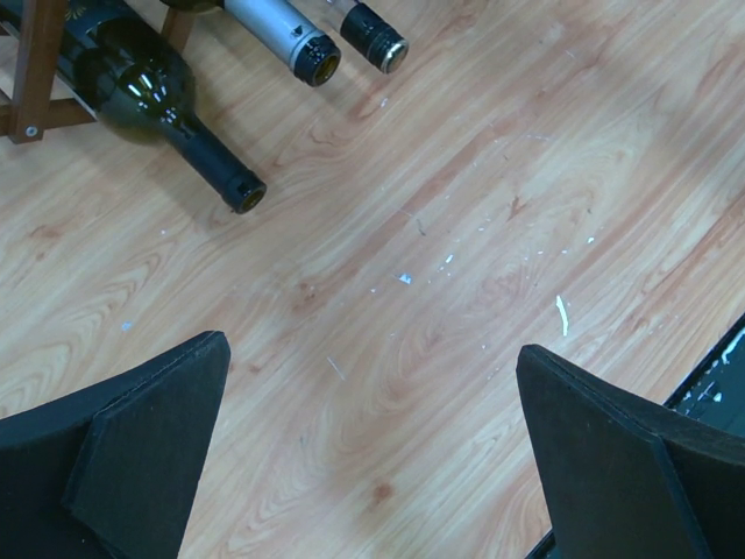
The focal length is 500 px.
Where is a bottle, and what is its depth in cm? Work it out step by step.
Pixel: (126, 72)
Opposite edges: (127, 138), (192, 73)
Size in the image = √((192 - 127)² + (138 - 73)²) = 92 px
True size ≈ 6.4 cm
Depth = focal length · true size / size in the image = 500 · 6.4 / 92 = 34.8 cm
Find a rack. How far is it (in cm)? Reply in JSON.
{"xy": [20, 115], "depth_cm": 32.8}
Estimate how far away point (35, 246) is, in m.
0.42
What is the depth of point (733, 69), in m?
0.47
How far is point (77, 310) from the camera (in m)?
0.41
